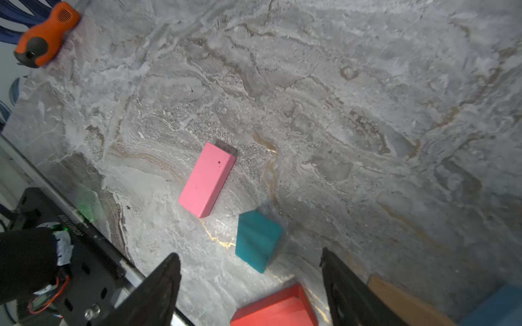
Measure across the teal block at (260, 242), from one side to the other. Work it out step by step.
Real size ≈ 3.1 cm
Edges: (237, 232), (274, 249)
Apparent size = √((274 − 237)² + (249 − 232)²) = 41 px
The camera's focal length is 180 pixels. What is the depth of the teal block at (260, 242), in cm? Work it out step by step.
Depth = focal length × real size / apparent size = 180 × 3.1 / 41 = 13.6 cm
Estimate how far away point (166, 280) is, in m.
0.079
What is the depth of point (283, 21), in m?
0.191
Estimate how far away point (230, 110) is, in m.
0.189
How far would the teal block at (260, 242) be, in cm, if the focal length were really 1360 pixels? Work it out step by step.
Depth = focal length × real size / apparent size = 1360 × 3.1 / 41 = 102.8 cm
